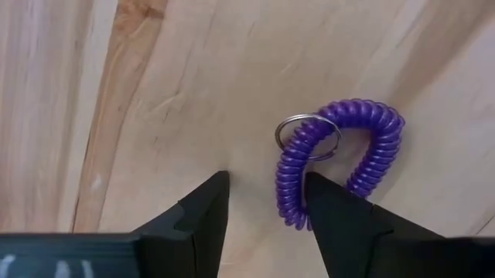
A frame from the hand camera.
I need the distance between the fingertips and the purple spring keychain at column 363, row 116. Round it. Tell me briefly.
5 cm from the fingertips.
